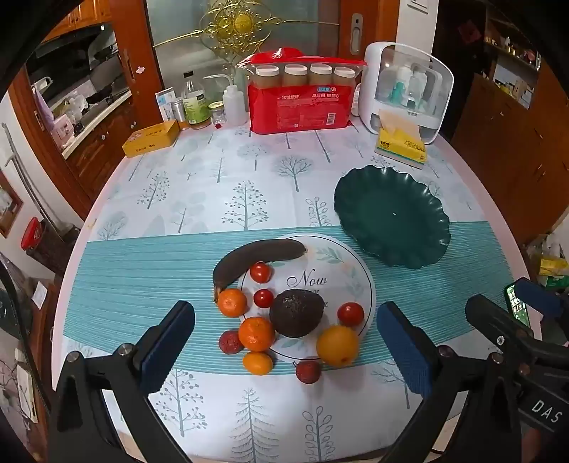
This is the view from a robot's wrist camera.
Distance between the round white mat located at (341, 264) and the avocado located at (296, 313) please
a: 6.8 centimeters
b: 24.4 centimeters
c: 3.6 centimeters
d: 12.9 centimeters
d
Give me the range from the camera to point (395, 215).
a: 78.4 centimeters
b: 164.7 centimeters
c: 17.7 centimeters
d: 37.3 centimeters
d
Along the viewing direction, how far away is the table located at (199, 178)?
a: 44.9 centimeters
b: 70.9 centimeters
a
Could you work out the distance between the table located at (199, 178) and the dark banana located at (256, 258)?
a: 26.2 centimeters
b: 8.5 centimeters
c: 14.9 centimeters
a
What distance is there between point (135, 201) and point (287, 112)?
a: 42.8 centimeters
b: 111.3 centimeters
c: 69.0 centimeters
a
